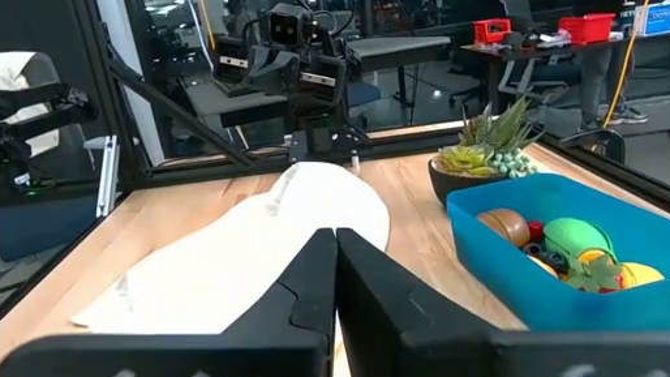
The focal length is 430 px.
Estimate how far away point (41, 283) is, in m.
0.508
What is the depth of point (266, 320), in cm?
6.1
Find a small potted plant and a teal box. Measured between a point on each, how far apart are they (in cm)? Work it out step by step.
Small potted plant: pixel (486, 159), depth ≈ 49.0 cm
Teal box: pixel (657, 243), depth ≈ 33.3 cm
Gap in the image plane ≈ 9.7 cm
Depth gap = 49.0 - 33.3 = 15.7 cm
Distance = sqrt(gap in the image plane^2 + depth gap^2) = sqrt(9.7^2 + 15.7^2) = 18.5 cm
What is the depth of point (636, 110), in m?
3.487
